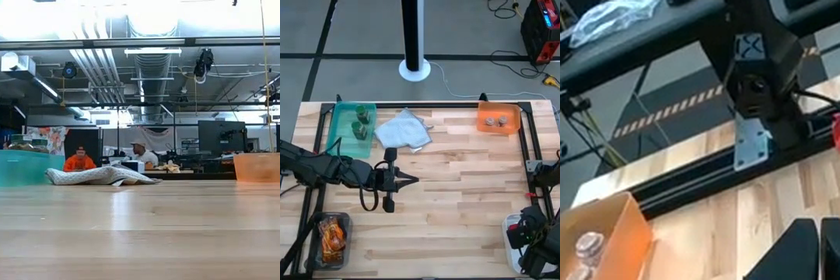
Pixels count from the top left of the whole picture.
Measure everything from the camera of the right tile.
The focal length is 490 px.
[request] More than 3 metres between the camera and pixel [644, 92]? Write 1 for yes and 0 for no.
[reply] 1
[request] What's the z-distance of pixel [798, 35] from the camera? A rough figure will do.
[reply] About 0.92 metres.
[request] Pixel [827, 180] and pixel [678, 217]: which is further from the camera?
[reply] Pixel [678, 217].
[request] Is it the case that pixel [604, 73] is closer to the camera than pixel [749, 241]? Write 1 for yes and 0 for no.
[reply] 0
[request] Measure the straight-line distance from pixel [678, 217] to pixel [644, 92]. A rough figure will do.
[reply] About 3.32 metres.
